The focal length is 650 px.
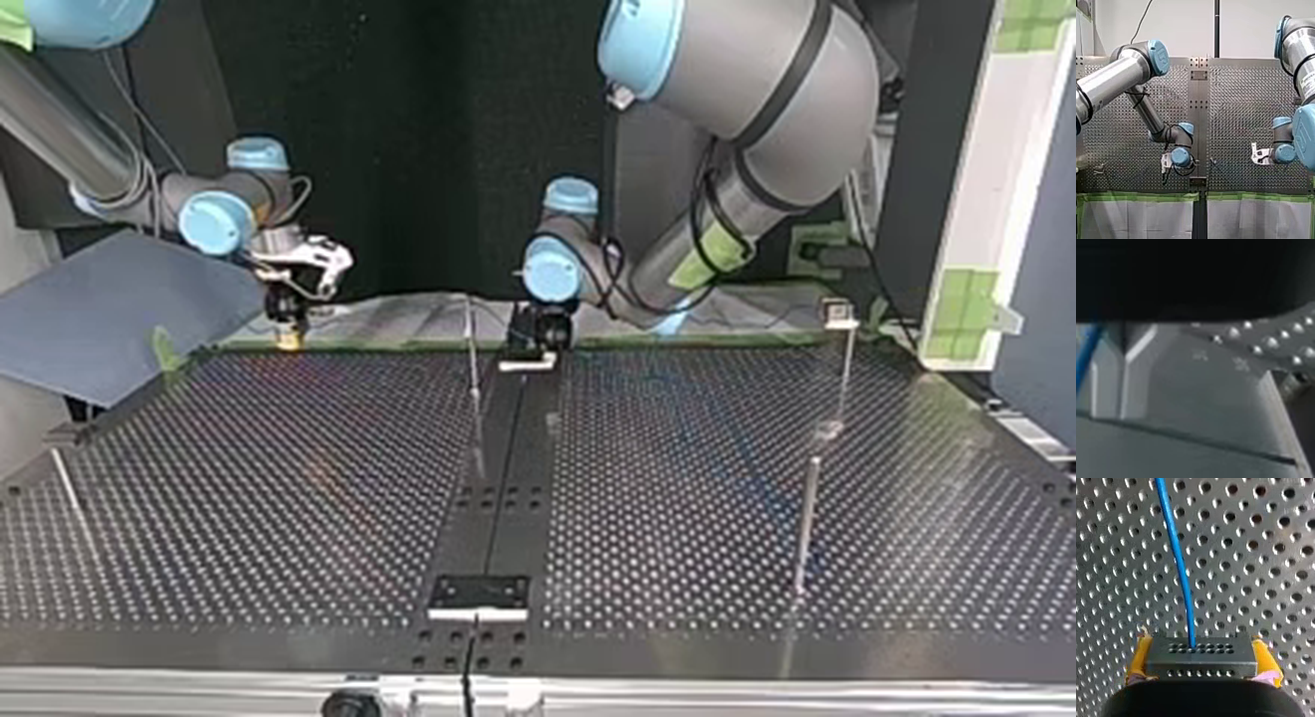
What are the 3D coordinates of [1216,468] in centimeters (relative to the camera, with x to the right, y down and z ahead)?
(0.7, 3.8, 23.0)

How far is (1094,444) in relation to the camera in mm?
211

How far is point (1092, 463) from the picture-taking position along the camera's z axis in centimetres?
20.4

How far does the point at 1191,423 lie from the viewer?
243mm

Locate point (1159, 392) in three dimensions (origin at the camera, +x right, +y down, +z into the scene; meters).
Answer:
(-0.014, 0.013, 0.250)

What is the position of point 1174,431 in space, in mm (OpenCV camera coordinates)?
(-8, 26, 235)

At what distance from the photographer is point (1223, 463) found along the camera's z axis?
23.3 cm

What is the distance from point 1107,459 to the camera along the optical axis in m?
0.208

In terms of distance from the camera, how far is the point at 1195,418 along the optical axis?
246 mm

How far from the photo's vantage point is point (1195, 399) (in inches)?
10.09

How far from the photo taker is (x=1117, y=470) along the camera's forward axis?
8.15 inches

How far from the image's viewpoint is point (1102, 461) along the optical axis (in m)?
0.207
